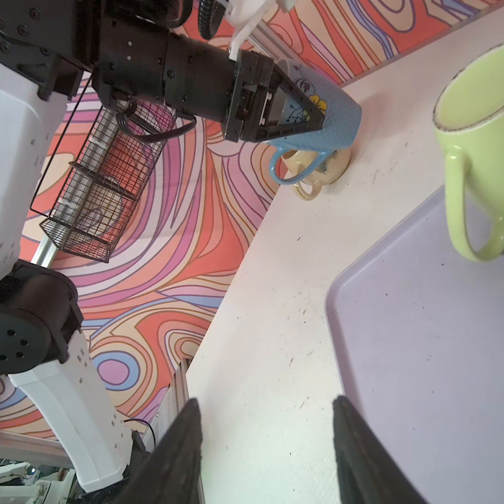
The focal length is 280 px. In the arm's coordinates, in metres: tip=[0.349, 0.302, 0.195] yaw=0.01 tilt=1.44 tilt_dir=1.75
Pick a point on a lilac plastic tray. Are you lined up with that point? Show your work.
Lilac plastic tray: pixel (485, 392)
Spot straight below the gripper: (501, 498)
Gap right in the image ≈ 0.021 m, ignoring height (the point only appears left of the landing spot because of the viewpoint)
Gap up in the image ≈ 0.048 m
Image right, in the arm's axes = (cos(yaw), sin(yaw)) = (cos(0.01), sin(0.01)) = (1.000, 0.010)
Image up, in the arm's axes = (-sin(yaw), cos(yaw)) = (-0.010, 1.000)
Move = gap right * image right + gap up * image up = 0.021 * (1.000, 0.010) + 0.048 * (-0.010, 1.000) = (0.021, 0.048) m
New position = tip + move = (0.349, 0.302) + (0.021, 0.048) = (0.370, 0.350) m
Length of the move = sqrt(0.021^2 + 0.048^2) = 0.052 m
Lined up (within 0.02 m)? 0.052 >= 0.02, so no
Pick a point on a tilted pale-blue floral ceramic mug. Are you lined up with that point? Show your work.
Tilted pale-blue floral ceramic mug: pixel (344, 115)
Spot straight below the gripper: (501, 498)
Gap right in the image ≈ 0.067 m, ignoring height (the point only appears left of the landing spot because of the viewpoint)
Gap up in the image ≈ 0.292 m
Image right, in the arm's axes = (cos(yaw), sin(yaw)) = (cos(0.01), sin(0.01)) = (1.000, 0.010)
Image up, in the arm's axes = (-sin(yaw), cos(yaw)) = (-0.010, 1.000)
Move = gap right * image right + gap up * image up = 0.067 * (1.000, 0.010) + 0.292 * (-0.010, 1.000) = (0.064, 0.293) m
New position = tip + move = (0.349, 0.302) + (0.064, 0.293) = (0.413, 0.595) m
Length of the move = sqrt(0.064^2 + 0.293^2) = 0.300 m
Lined up (within 0.02 m)? 0.300 >= 0.02, so no
